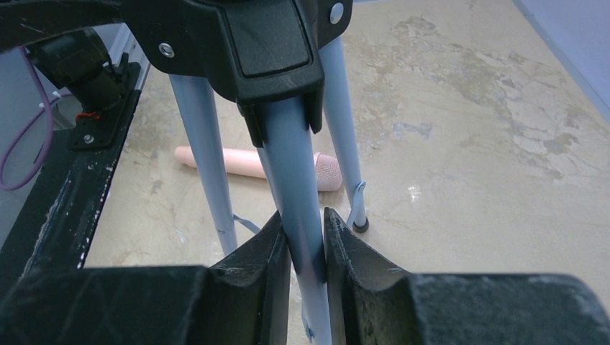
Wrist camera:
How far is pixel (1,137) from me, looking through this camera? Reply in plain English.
The z-distance from the camera to pixel (1,137) is 50.2 cm.
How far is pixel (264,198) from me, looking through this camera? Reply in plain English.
The z-distance from the camera to pixel (264,198) is 40.9 cm.
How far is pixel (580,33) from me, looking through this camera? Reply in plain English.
The z-distance from the camera to pixel (580,33) is 50.1 cm.
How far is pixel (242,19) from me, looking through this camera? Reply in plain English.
The z-distance from the camera to pixel (242,19) is 7.7 cm.
